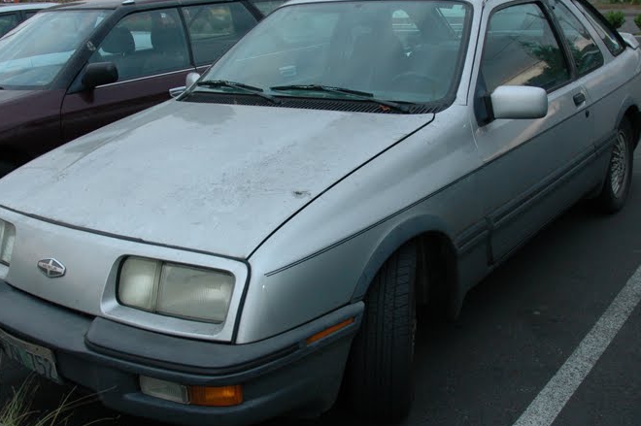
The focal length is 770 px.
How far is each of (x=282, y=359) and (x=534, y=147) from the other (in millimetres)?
2104

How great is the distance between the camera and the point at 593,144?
4.73m

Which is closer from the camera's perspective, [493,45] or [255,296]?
[255,296]

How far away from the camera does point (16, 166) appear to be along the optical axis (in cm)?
517

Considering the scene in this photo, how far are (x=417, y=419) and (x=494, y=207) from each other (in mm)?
1054

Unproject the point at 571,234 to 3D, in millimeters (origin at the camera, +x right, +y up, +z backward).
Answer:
(1705, -144, -5226)

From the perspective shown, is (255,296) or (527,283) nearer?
(255,296)

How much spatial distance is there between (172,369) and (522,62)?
8.66ft

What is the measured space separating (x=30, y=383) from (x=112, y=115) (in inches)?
103

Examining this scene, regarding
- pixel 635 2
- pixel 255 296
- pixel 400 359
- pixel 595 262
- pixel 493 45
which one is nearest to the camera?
pixel 255 296

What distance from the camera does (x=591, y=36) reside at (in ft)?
16.6

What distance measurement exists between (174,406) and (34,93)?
11.5 ft

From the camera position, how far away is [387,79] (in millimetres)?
3663

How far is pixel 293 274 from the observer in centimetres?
247

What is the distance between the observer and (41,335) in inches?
103

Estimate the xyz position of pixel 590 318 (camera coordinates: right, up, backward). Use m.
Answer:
(1.41, -0.55, -4.03)

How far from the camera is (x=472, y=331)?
155 inches

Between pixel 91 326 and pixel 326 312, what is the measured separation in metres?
0.78

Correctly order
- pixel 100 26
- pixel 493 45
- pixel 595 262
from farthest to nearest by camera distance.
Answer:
pixel 100 26
pixel 595 262
pixel 493 45

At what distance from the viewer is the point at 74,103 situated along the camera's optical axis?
5395 mm

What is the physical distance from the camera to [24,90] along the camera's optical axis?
535cm

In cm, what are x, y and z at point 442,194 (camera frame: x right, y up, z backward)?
(50, 8, -316)

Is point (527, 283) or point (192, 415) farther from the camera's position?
point (527, 283)
